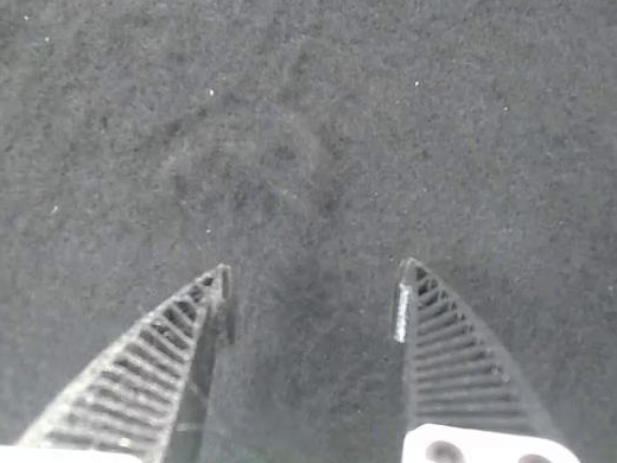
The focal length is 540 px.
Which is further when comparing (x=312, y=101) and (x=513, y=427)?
(x=312, y=101)

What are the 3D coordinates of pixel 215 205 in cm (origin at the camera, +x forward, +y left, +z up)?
(14.7, 2.6, 0.7)

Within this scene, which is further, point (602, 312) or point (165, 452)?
point (602, 312)

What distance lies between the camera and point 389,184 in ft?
0.497

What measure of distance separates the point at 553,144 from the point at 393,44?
54mm

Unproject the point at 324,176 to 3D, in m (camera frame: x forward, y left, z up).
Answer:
(0.150, -0.004, 0.015)

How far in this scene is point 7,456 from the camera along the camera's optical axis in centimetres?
7.4

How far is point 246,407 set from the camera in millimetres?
141

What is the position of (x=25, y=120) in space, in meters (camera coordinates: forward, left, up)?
(0.145, 0.078, 0.031)

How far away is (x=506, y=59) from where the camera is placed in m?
0.159

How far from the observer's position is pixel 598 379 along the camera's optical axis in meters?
0.149

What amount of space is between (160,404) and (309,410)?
0.061 meters

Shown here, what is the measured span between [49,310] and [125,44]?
76mm

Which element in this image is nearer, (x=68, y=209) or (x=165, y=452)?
(x=165, y=452)

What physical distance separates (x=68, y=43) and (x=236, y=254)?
0.077 metres

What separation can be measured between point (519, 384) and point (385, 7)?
4.43 inches

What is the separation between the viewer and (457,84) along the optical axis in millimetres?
157

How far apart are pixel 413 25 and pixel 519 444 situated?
120 millimetres

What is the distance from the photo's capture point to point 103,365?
9.4 cm

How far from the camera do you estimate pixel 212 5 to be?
15.4 cm

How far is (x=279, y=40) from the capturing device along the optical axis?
154mm
